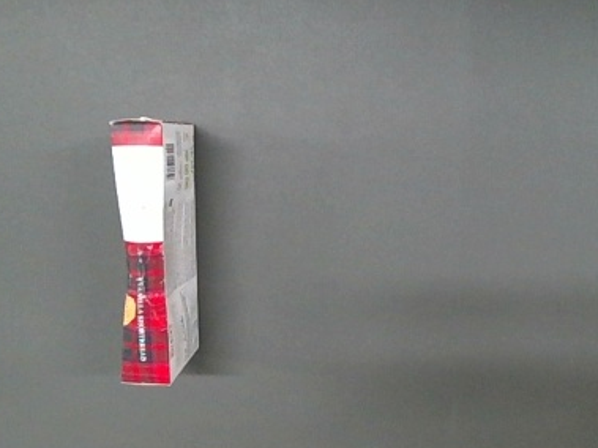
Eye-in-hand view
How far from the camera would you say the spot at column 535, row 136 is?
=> 535 millimeters
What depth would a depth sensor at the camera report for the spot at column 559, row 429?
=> 568 millimeters
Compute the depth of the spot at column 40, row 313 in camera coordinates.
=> 585 millimeters
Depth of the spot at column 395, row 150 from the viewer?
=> 546 millimeters
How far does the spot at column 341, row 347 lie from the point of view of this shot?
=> 571 millimeters
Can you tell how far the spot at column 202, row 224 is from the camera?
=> 567 millimeters
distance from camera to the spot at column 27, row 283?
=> 582 millimeters
